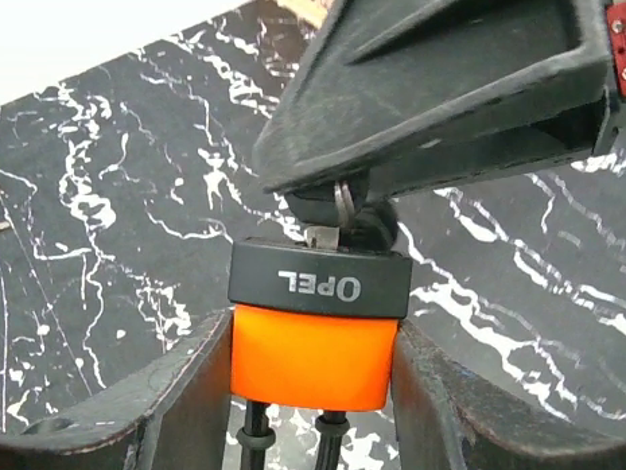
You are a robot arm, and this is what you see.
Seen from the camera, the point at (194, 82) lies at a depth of 46.7 centimetres.
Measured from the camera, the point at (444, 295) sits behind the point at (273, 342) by 17.5 centimetres.
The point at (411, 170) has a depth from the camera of 14.9 centimetres.
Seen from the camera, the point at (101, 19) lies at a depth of 49.8 centimetres.
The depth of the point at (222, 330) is 13.0 centimetres.
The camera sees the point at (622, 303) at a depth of 29.2 centimetres.
